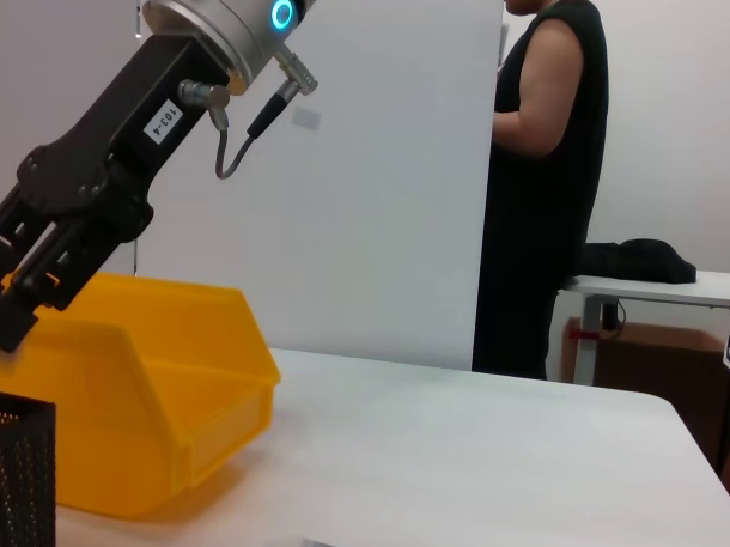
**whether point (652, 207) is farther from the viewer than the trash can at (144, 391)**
Yes.

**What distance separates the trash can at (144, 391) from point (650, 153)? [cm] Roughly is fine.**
Approximately 239 cm.

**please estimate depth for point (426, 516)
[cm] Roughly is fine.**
Approximately 46 cm.

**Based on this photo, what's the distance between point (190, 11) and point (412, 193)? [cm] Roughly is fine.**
Approximately 48 cm.

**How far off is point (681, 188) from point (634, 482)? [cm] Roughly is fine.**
Approximately 217 cm.

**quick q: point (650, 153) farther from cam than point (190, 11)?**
Yes.

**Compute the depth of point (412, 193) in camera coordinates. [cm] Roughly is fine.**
Approximately 81 cm.

